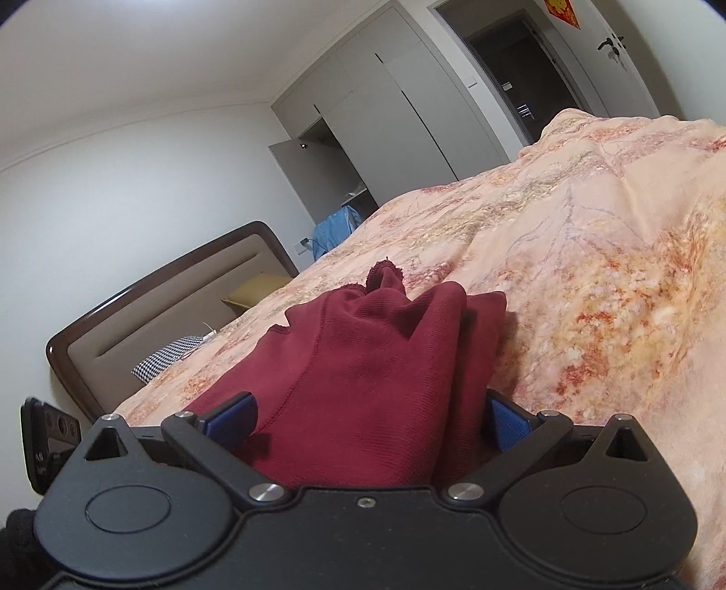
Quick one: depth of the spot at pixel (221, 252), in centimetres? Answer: That's 218.1 centimetres.
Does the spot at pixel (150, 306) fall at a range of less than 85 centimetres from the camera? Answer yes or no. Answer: No.
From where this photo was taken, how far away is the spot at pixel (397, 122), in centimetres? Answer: 269.7 centimetres, roughly.
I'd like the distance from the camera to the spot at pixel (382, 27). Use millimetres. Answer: Roughly 2245 millimetres.
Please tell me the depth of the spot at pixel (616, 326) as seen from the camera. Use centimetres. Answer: Roughly 12.2 centimetres.
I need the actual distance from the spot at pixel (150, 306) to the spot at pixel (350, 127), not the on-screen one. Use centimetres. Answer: It's about 240.0 centimetres.
